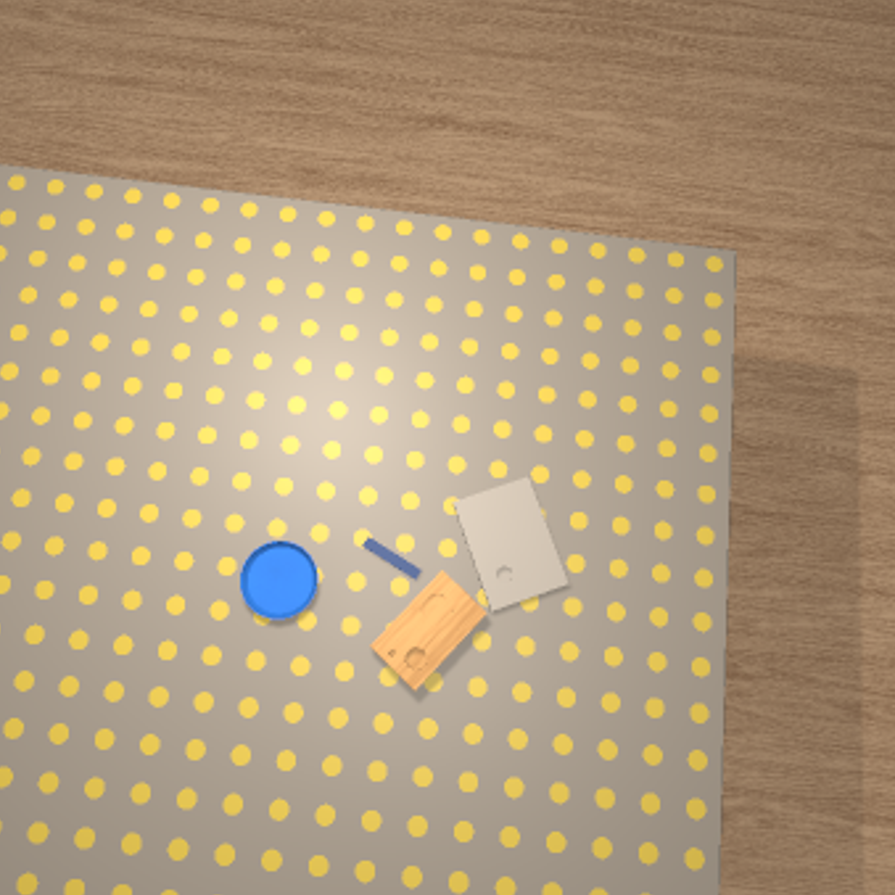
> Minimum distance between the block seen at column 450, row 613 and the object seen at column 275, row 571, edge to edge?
3 inches
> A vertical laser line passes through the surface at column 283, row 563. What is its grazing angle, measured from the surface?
89 degrees
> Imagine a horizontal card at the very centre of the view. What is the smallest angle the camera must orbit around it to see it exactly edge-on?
77 degrees
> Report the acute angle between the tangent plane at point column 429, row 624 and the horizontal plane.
6 degrees
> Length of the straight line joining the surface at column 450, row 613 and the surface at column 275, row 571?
8 inches
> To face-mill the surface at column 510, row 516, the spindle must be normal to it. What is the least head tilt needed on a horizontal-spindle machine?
90 degrees
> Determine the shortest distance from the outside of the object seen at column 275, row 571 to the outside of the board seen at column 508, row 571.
7 inches
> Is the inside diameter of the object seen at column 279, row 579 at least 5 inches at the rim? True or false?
false
